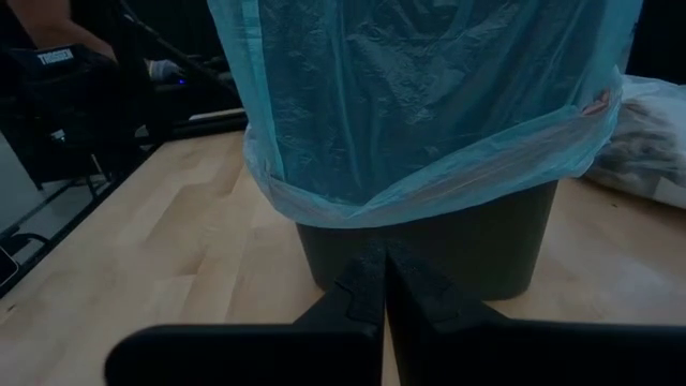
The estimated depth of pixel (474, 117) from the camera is 19 cm.
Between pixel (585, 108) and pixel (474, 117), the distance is 6 cm.
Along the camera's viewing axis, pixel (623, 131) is 36 cm out.
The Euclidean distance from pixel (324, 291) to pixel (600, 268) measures 23 cm.
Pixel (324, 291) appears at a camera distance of 30 cm.
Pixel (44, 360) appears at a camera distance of 27 cm.
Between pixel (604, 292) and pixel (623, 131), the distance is 19 cm.
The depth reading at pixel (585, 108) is 19 cm.
